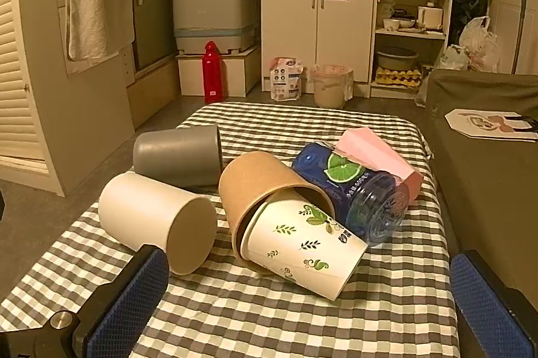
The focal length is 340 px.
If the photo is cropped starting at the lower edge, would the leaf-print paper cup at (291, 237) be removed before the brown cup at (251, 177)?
yes
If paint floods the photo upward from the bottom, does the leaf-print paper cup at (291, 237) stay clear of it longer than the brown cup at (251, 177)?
no
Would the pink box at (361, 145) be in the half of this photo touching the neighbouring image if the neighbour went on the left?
no
